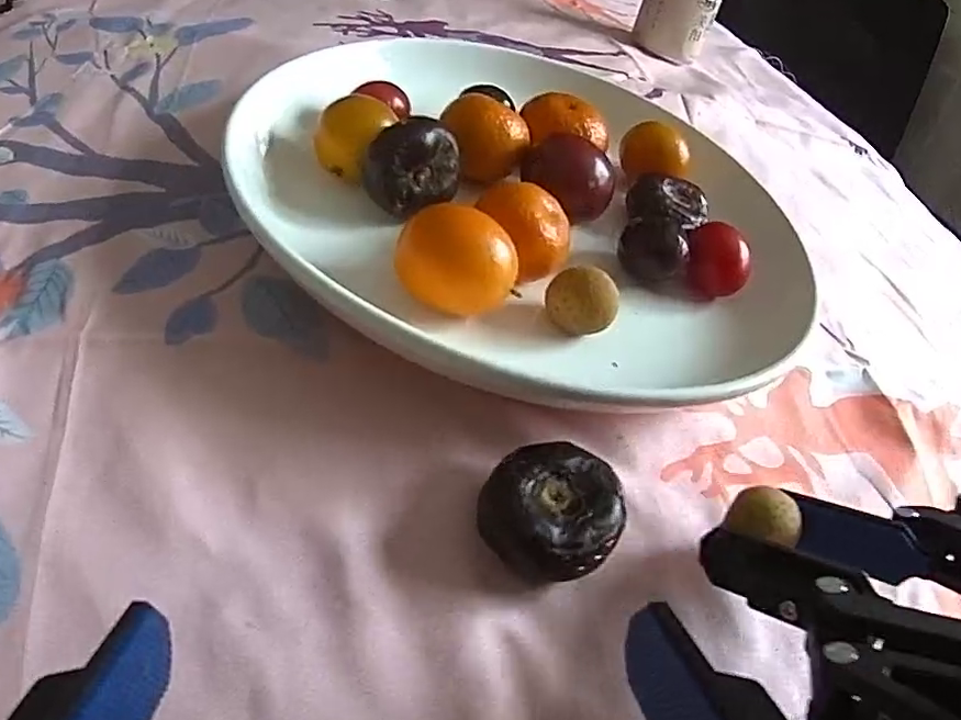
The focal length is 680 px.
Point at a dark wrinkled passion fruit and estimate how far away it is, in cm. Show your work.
Position in the image: (550, 509)
Edge pixels: (502, 460), (603, 561)
Apparent size = √((603 − 502)² + (561 − 460)²) = 143 px
True size ≈ 3.9 cm
Distance from the camera = focal length × true size / apparent size = 680 × 3.9 / 143 = 18.5 cm
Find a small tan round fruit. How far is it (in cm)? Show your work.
Position in the image: (581, 302)
Edge pixels: (582, 267), (582, 335)
Apparent size = 335 − 267 = 68 px
True size ≈ 2.4 cm
Distance from the camera = focal length × true size / apparent size = 680 × 2.4 / 68 = 24.0 cm
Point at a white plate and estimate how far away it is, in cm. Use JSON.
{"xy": [672, 351], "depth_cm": 23.9}
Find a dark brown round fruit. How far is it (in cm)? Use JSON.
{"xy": [569, 168], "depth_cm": 25.3}
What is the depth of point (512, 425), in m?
0.213
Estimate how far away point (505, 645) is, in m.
0.168
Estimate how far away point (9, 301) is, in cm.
21.4
